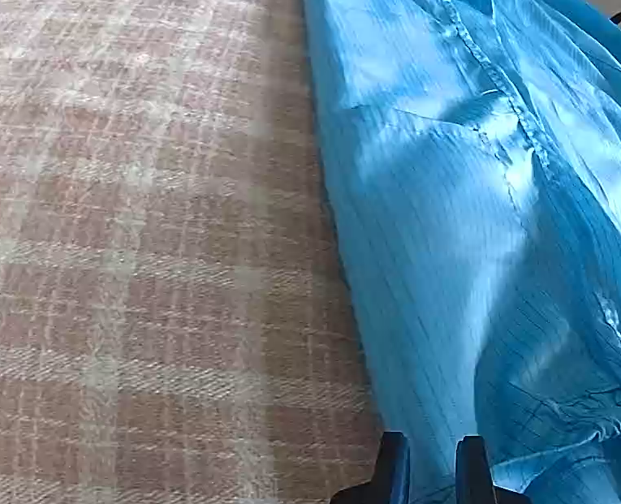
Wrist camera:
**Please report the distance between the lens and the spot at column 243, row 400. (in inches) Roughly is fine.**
6

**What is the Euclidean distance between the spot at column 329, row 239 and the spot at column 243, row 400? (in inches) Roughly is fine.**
3

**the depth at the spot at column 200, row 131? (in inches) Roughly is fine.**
9

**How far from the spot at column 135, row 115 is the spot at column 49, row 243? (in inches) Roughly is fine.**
3

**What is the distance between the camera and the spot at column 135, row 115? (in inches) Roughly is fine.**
8

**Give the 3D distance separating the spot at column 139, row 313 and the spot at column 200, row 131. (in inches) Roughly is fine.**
4

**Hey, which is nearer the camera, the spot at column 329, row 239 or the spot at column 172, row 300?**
spot at column 172, row 300

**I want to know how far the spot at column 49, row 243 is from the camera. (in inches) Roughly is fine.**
7

